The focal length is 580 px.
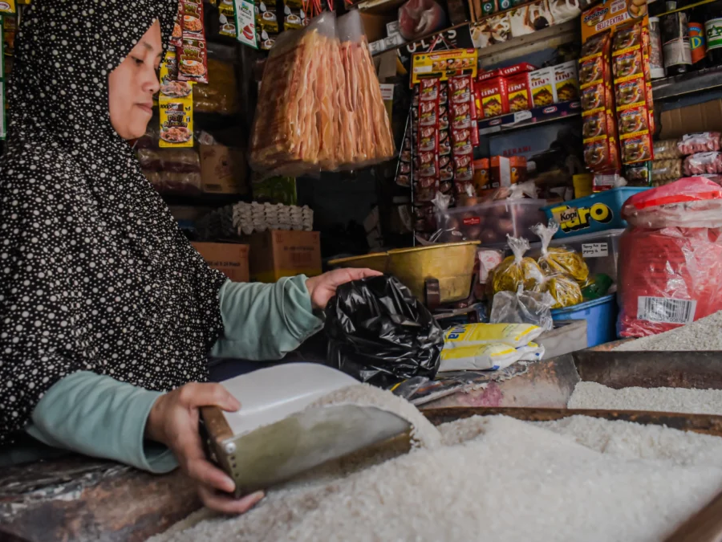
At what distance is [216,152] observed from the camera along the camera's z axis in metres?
3.57

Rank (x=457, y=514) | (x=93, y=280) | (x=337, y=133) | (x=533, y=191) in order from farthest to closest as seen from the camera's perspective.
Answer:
(x=533, y=191)
(x=337, y=133)
(x=93, y=280)
(x=457, y=514)

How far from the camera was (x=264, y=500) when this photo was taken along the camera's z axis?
0.80m

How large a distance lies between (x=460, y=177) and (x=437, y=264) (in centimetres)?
147

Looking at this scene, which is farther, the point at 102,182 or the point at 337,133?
the point at 337,133

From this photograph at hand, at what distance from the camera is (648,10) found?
2981 millimetres

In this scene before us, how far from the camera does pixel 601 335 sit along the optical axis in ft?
8.13

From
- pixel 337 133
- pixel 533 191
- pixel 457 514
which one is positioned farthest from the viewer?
pixel 533 191

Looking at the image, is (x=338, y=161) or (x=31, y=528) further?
(x=338, y=161)

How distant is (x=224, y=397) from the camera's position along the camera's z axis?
75 cm

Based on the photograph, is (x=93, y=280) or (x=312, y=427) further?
(x=93, y=280)

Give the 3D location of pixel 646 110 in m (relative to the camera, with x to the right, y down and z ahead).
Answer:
(1.39, -0.78, 2.88)

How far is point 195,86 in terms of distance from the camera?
355 cm

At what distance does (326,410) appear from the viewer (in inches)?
30.2

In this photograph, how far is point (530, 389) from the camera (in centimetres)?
152

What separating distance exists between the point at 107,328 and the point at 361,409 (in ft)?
2.01

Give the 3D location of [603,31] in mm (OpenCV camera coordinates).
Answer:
(1249, -1233, 3042)

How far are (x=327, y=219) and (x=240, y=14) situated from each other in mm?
1503

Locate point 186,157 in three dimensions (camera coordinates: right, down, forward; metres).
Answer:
(-1.04, -0.67, 3.40)

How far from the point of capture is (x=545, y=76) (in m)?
3.33

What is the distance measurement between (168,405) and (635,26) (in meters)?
2.99

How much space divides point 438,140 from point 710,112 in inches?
55.7

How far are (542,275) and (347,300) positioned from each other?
1.13 metres
